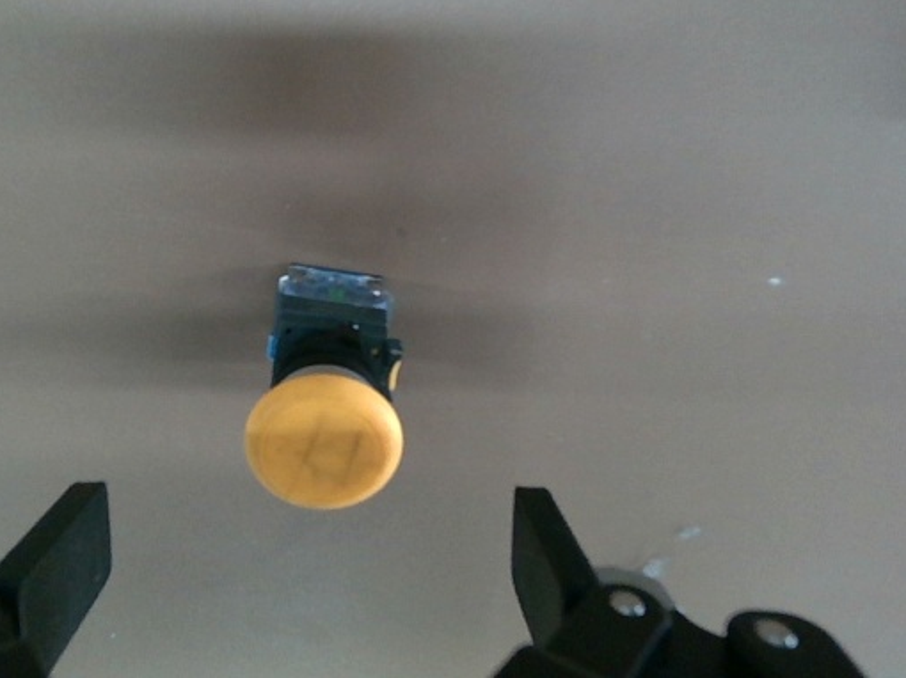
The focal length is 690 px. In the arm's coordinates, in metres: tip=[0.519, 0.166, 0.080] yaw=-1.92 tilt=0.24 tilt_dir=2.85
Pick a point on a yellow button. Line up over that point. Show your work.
Yellow button: pixel (320, 433)
Where the gripper would land: (318, 488)
Error right in the image ≈ 0.001 m
Error up in the image ≈ 0.016 m
Image right, in the arm's axes = (cos(yaw), sin(yaw)) = (cos(-1.92), sin(-1.92)) = (-0.342, -0.940)
Image up, in the arm's axes = (-sin(yaw), cos(yaw)) = (0.940, -0.342)
Move = error right × image right + error up × image up = 0.001 × (-0.342, -0.940) + 0.016 × (0.940, -0.342) = (0.015, -0.006) m
Goal = tip + move = (0.519, 0.166) + (0.015, -0.006) = (0.534, 0.160) m
Length of the move = √(0.015² + (-0.006)²) = 0.016 m
Lined up before the move (within 0.02 m)? 0.016 < 0.02, so yes
